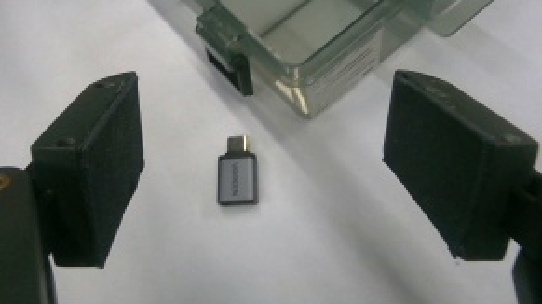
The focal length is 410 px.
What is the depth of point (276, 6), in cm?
17.4
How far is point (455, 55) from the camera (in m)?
0.158
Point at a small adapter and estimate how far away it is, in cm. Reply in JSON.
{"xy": [237, 165], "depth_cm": 15.0}
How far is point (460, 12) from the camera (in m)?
0.126
